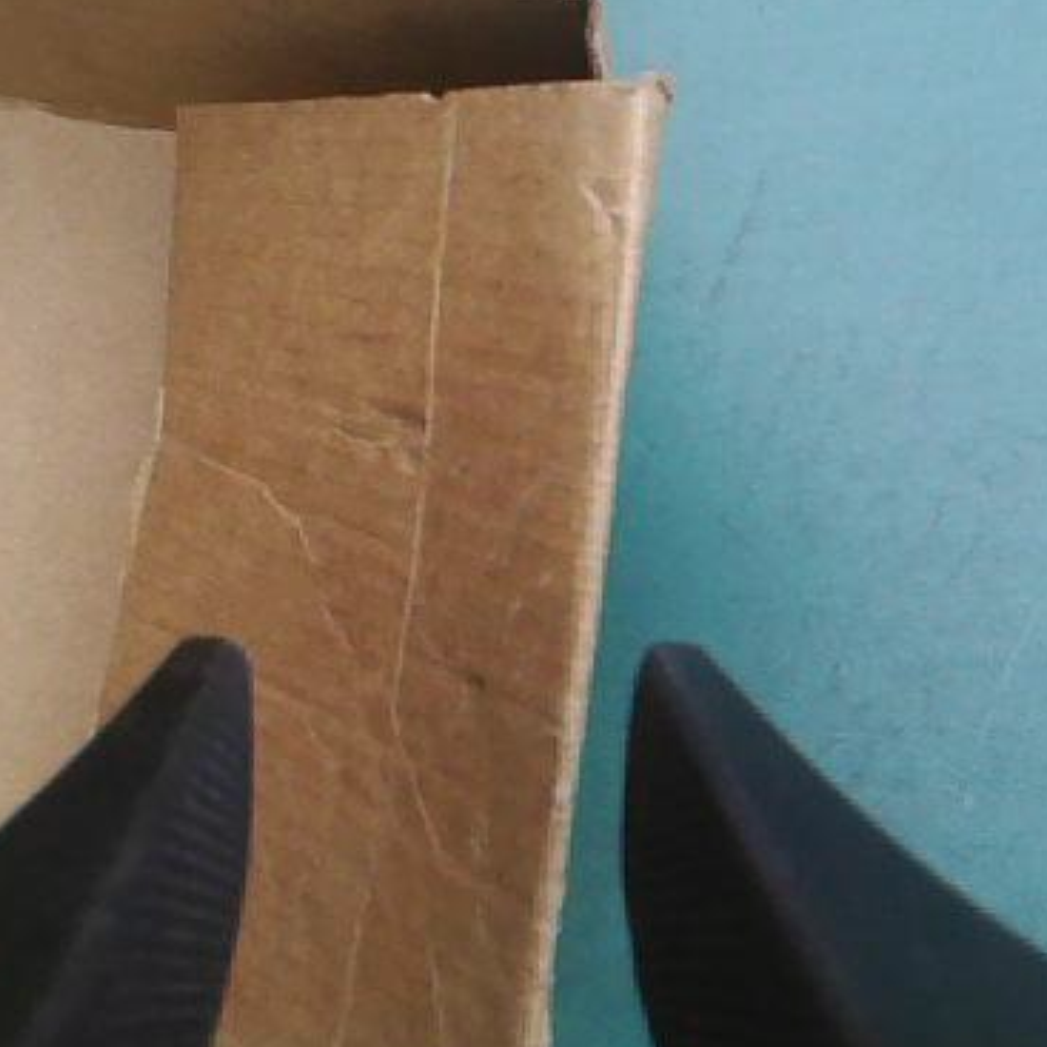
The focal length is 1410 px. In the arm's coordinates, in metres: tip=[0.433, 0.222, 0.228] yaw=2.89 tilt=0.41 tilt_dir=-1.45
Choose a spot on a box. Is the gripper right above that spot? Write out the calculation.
Box: pixel (47, 281)
Where the gripper would land: (489, 653)
Gap right in the image ≈ -0.099 m
Gap up in the image ≈ 0.052 m
Image right, in the arm's axes = (cos(yaw), sin(yaw)) = (cos(2.89), sin(2.89)) = (-0.969, 0.249)
Image up, in the arm's axes = (-sin(yaw), cos(yaw)) = (-0.249, -0.969)
Move = gap right × image right + gap up × image up = -0.099 × (-0.969, 0.249) + 0.052 × (-0.249, -0.969) = (0.083, -0.075) m
Goal = tip + move = (0.433, 0.222) + (0.083, -0.075) = (0.516, 0.147) m
Distance to move = √(0.083² + (-0.075)²) = 0.112 m
Lined up (within 0.02 m)? 0.112 ≥ 0.02, so no
